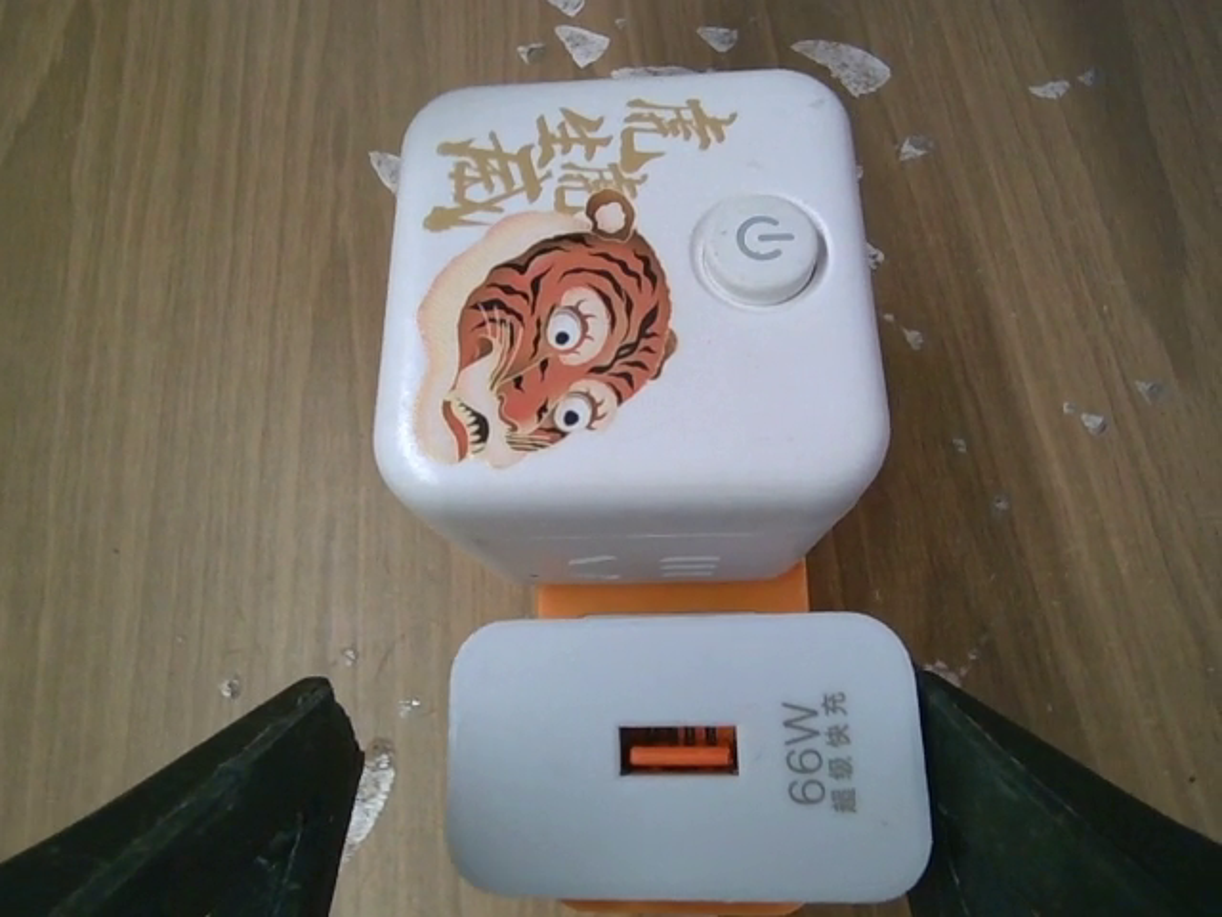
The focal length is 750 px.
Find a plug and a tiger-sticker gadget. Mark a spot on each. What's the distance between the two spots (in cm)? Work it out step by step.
Plug: at (728, 759), depth: about 7.7 cm
Tiger-sticker gadget: at (545, 323), depth: about 8.2 cm
Gap across the image: about 5.0 cm
Depth gap = 8.2 - 7.7 = 0.5 cm
Total distance = sqrt(gap across the image^2 + depth gap^2) = sqrt(5.0^2 + 0.5^2) = 5.0 cm
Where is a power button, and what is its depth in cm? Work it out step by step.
Position in the image: (757, 243)
Edge pixels: (697, 251), (820, 251)
Span in pixels = 820 - 697 = 123 px
True span: about 1.3 cm
Depth = focal length * true span / span in pixels = 750 * 1.3 / 123 = 7.9 cm
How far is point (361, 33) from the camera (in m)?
0.221
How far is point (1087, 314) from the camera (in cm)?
17.3
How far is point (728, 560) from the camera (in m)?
0.099
